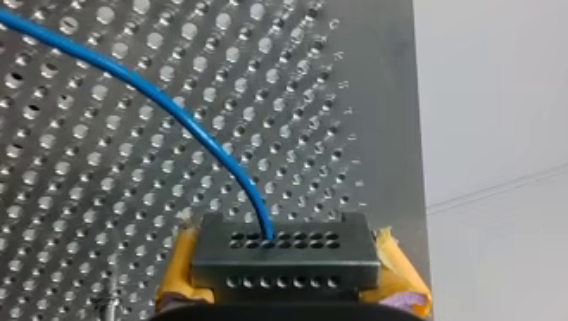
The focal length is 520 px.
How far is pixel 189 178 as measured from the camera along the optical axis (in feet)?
1.128

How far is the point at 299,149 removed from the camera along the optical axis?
0.352 meters

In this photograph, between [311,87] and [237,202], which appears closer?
[311,87]

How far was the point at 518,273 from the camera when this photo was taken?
1082mm

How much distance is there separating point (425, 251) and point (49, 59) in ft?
1.022

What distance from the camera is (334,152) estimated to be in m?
0.359

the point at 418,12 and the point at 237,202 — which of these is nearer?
the point at 237,202

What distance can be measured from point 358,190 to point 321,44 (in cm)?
11.7

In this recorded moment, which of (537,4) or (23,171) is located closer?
(23,171)

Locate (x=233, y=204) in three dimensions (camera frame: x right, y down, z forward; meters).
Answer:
(-0.035, 0.031, 0.363)

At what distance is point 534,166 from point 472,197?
0.586 feet

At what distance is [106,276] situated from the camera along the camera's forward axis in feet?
1.218

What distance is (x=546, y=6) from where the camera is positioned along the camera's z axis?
110.5 centimetres

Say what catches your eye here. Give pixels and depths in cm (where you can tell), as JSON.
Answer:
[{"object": "blue cable", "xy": [121, 78]}, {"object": "grey connector block", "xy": [287, 252], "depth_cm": 11.4}]

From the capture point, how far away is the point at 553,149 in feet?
4.293

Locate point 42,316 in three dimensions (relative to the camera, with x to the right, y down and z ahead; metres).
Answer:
(-0.178, 0.115, 0.378)

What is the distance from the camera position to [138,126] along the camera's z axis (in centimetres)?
32.0

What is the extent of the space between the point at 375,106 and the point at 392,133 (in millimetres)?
27
